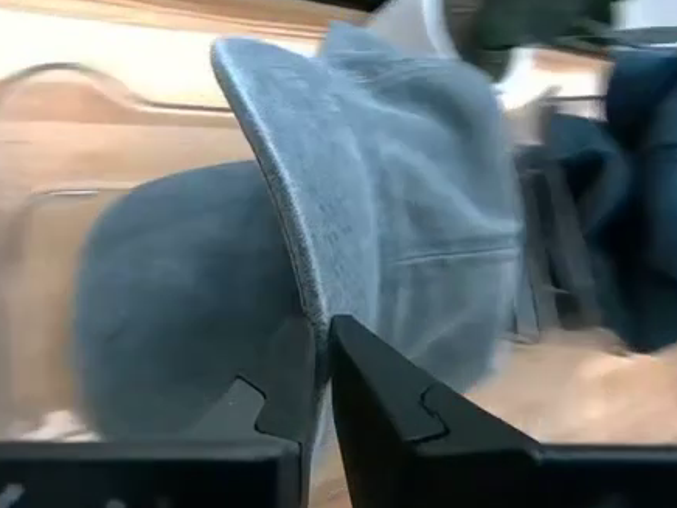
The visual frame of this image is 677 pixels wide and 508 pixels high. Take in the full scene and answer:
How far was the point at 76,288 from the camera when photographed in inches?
9.42

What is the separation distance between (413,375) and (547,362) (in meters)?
0.429

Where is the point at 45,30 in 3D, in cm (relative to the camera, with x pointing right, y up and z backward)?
(-15.8, 12.1, -25.4)

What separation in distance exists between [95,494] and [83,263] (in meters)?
0.238

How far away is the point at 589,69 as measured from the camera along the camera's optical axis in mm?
608

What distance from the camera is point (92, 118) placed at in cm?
26.1

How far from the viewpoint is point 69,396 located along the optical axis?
23.1 cm

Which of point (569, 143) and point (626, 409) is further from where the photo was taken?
point (626, 409)

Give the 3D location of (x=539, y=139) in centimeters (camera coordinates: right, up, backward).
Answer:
(13.6, 7.9, -36.0)

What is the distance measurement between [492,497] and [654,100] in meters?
0.365

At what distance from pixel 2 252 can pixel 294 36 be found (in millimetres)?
239

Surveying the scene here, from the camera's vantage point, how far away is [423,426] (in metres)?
0.063

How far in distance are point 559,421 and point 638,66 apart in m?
0.290

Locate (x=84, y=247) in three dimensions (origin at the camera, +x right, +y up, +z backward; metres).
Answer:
(-0.132, 0.003, -0.247)

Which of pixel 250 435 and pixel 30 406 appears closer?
pixel 250 435

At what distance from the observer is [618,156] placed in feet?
1.083

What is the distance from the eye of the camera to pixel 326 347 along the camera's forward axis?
0.101 m

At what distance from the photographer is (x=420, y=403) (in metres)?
0.069

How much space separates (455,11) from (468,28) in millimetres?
15

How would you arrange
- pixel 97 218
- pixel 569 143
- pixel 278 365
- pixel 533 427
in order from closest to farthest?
pixel 278 365 → pixel 97 218 → pixel 569 143 → pixel 533 427

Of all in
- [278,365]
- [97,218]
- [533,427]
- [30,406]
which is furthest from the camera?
[533,427]

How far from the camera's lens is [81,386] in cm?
23.3

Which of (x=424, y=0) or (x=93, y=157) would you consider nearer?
(x=93, y=157)
